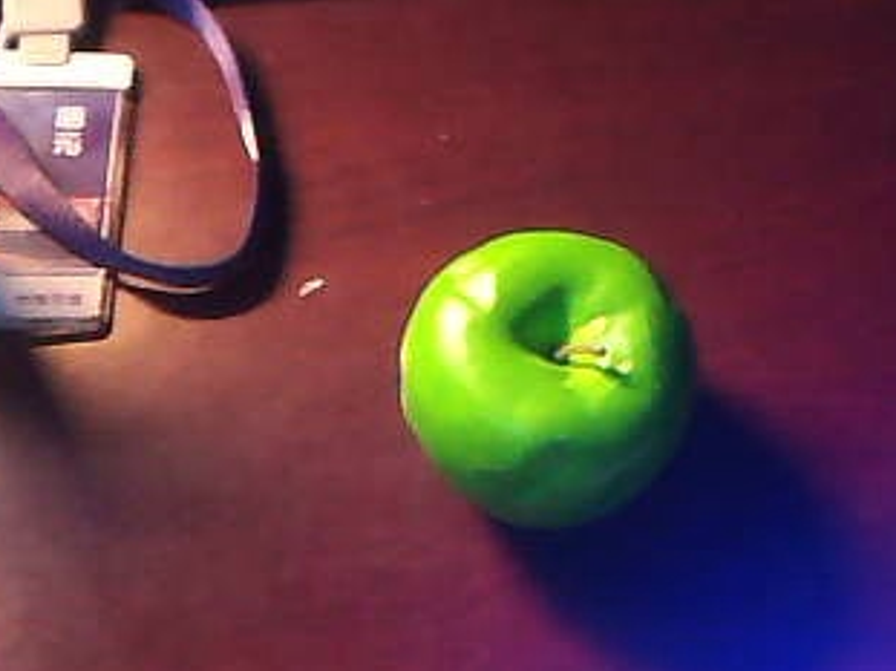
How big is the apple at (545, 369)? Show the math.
Real span ≈ 7.8 cm
Endpoints: (467, 252), (630, 496)
Span in the image = √((630 - 467)² + (496 - 252)²) = 293 px
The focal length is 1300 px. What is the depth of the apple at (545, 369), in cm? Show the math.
Depth = focal length · real span / span in the image = 1300 · 7.8 / 293 = 34.6 cm
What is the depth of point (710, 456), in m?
0.399
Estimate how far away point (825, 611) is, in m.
0.377
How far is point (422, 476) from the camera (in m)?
0.390
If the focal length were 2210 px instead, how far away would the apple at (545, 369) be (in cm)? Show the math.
Depth = focal length · real span / span in the image = 2210 · 7.8 / 293 = 58.8 cm
